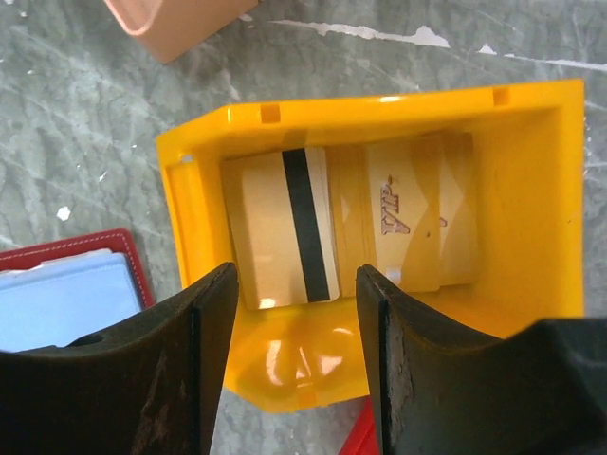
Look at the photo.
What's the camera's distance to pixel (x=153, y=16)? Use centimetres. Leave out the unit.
15.4
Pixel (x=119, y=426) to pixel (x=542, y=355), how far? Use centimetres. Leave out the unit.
6.3
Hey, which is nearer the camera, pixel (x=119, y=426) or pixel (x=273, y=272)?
pixel (x=119, y=426)
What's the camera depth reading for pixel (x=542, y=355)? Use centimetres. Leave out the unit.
3.7
